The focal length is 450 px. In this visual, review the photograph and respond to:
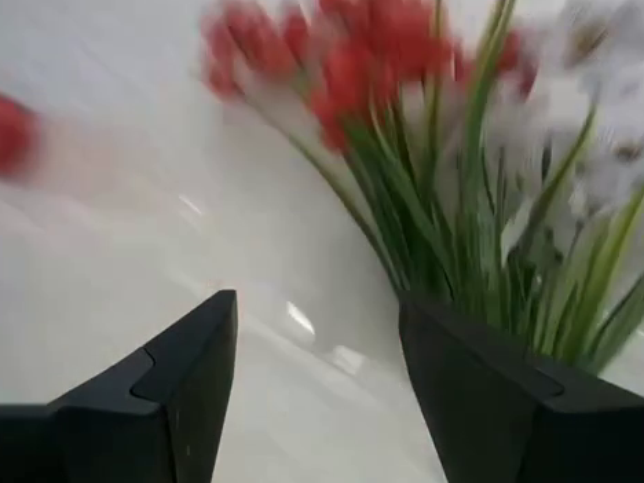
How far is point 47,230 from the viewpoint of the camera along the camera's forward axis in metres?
0.233

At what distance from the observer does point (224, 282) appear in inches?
8.74

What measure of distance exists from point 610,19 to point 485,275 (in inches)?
5.01

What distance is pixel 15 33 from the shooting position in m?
0.237

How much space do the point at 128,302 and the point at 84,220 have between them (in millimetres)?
50

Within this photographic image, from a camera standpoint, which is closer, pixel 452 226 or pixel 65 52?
pixel 452 226

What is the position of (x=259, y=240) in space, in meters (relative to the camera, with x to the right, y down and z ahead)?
(-0.031, -0.001, 0.220)

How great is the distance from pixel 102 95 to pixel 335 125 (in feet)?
0.423

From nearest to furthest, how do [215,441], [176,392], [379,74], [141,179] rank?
1. [176,392]
2. [215,441]
3. [379,74]
4. [141,179]

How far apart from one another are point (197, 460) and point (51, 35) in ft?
0.843

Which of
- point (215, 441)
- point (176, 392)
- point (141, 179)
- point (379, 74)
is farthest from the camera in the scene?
point (141, 179)

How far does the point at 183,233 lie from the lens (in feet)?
0.737

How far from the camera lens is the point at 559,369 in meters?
0.070

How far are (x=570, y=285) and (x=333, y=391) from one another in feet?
0.375

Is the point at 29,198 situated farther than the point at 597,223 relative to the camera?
Yes

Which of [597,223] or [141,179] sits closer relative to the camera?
[597,223]

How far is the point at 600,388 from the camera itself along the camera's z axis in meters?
0.065

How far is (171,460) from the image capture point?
61 millimetres

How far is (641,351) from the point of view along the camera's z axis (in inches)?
7.88

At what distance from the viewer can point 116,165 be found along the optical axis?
229 mm

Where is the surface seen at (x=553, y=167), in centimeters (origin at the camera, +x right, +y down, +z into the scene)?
(10.1, -3.3, 20.3)

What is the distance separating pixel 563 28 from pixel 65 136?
25.3cm

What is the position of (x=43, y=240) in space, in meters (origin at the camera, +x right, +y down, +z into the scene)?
(-0.153, -0.001, 0.233)
